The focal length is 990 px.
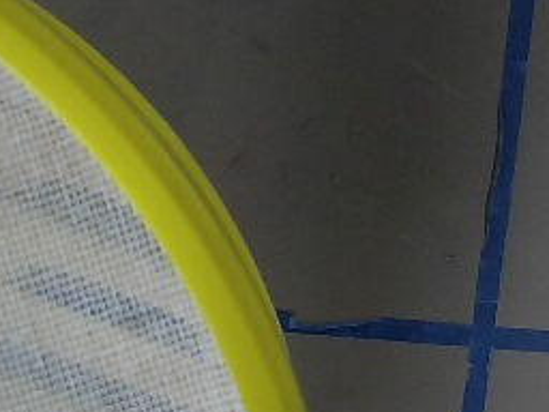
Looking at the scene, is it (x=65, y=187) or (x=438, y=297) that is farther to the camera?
(x=438, y=297)

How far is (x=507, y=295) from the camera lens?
428 millimetres

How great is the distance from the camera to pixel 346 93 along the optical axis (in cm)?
40.9

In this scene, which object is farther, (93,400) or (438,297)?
(438,297)

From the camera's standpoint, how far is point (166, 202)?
0.129 meters

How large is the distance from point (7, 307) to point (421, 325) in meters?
0.289

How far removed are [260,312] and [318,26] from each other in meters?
0.283

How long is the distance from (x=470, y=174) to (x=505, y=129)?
0.023m

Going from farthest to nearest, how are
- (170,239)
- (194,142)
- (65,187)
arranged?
(194,142) → (65,187) → (170,239)

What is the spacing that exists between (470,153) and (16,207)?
0.955 ft

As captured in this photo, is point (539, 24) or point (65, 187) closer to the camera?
point (65, 187)

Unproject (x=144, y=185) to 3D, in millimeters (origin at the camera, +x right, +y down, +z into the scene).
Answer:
(-17, -3, 129)

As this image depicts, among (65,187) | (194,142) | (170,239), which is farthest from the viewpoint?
(194,142)

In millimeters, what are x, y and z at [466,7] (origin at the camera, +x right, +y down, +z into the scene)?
(79, -82, 409)

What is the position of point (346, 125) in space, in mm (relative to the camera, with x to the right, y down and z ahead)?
(30, -33, 411)

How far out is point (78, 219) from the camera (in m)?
0.154

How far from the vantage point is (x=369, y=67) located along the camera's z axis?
1.340ft

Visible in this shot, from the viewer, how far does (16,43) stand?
0.412 ft

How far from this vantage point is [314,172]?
0.412 m

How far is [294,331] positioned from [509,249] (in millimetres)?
97

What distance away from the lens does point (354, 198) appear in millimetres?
415

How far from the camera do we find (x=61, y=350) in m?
0.158

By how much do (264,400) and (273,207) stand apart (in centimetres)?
28.0
